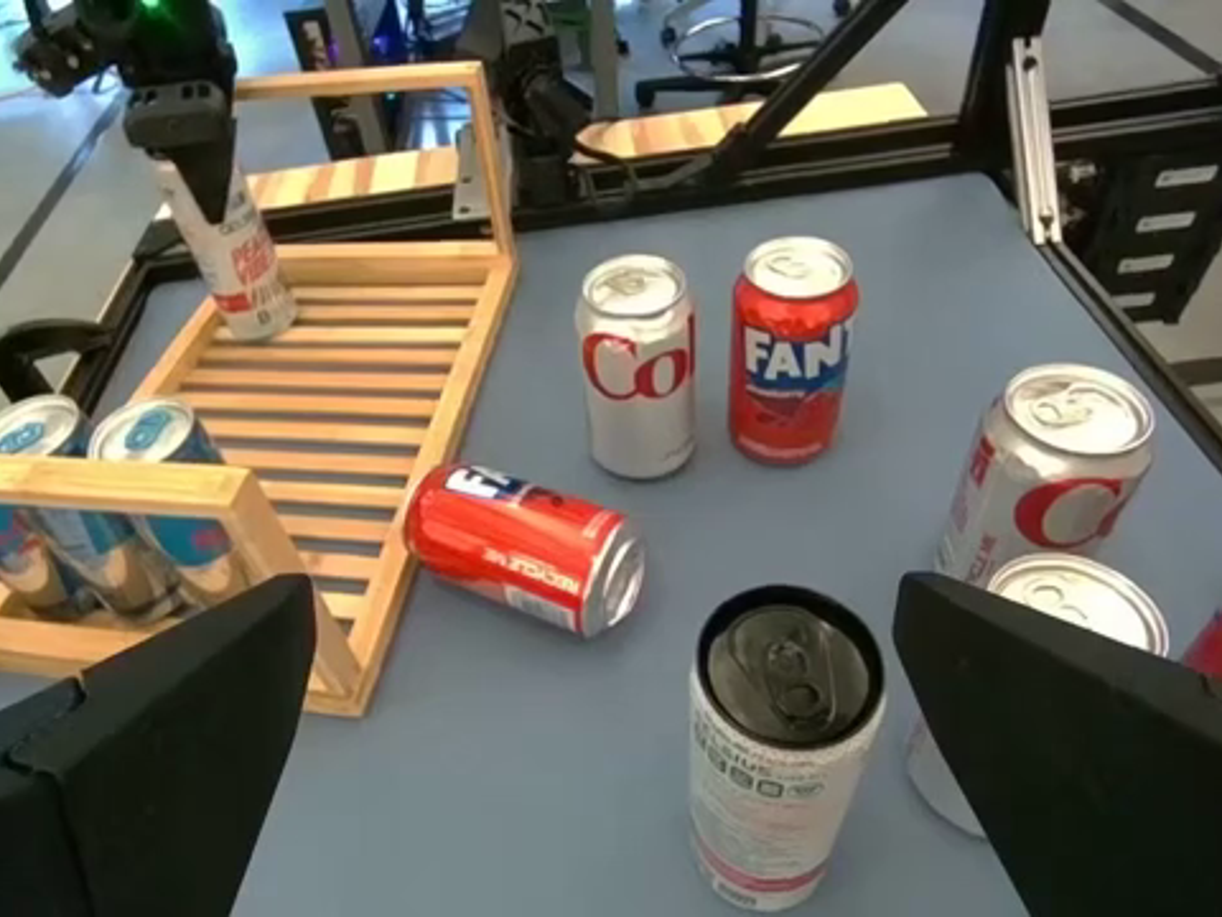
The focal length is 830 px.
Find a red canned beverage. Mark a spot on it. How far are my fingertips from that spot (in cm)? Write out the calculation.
Where the fingertips would meet: pixel (606, 607), depth: about 11.0 cm
Red canned beverage: pixel (795, 294), depth: about 42.4 cm
Ahead = object depth - fingertip depth = 42.4 - 11.0 = 31.4 cm
Right of the fingertips: about 12.7 cm
Down from the fingertips: about -10.6 cm
Straight-line distance = sqrt(ahead^2 + right^2 + down^2) = sqrt(31.4^2 + 12.7^2 + (-10.6)^2) = 35.5 cm
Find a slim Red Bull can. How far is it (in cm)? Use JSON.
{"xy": [151, 431], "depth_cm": 38.9}
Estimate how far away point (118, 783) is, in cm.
6.5
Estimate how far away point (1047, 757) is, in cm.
7.9
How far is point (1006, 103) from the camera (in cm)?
65.5
